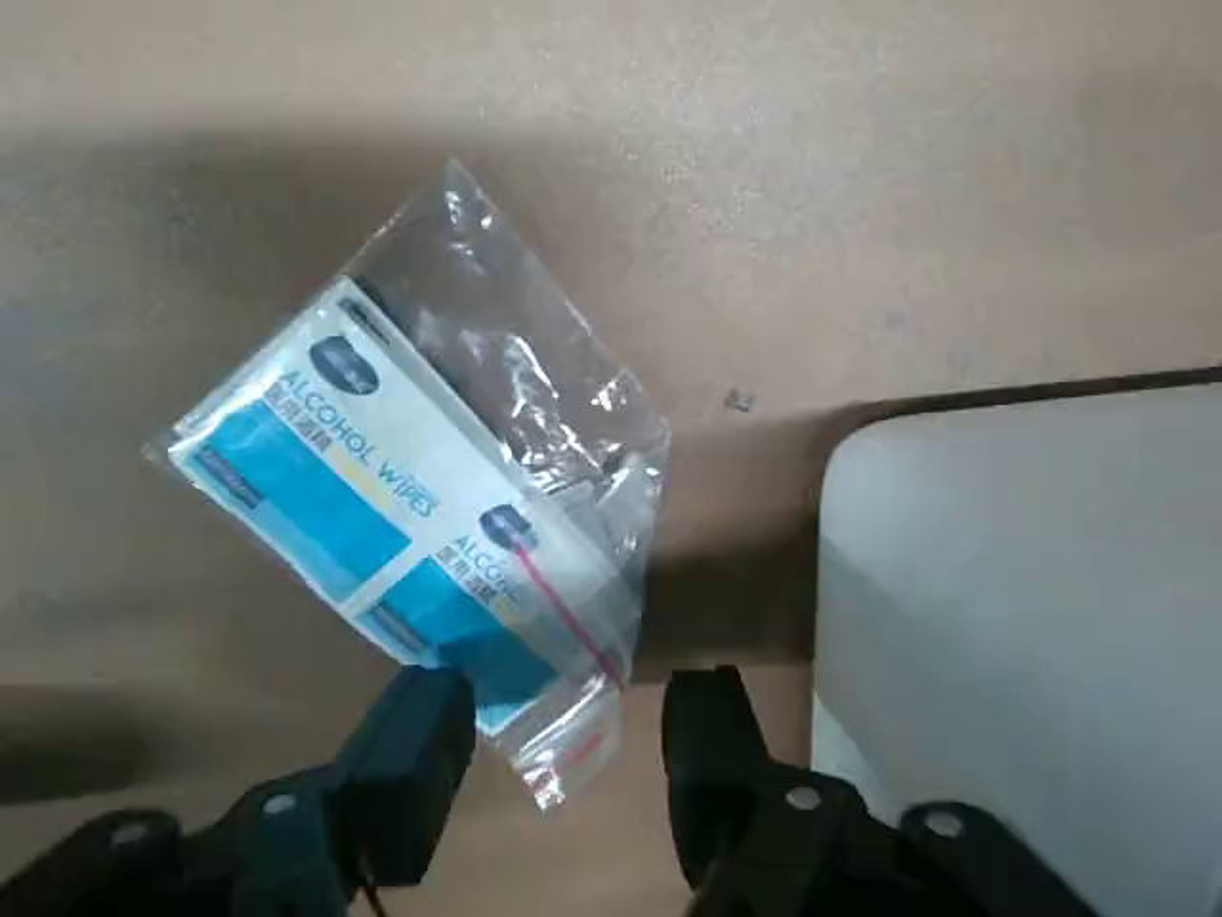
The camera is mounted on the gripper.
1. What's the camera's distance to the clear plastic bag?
approx. 15.9 centimetres
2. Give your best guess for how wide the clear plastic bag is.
approx. 10.8 centimetres
